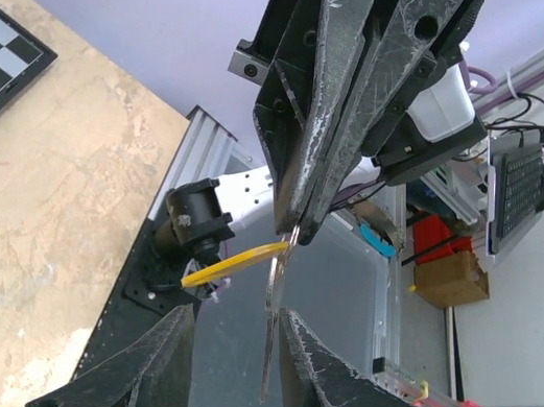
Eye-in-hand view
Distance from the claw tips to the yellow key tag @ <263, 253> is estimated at two centimetres.
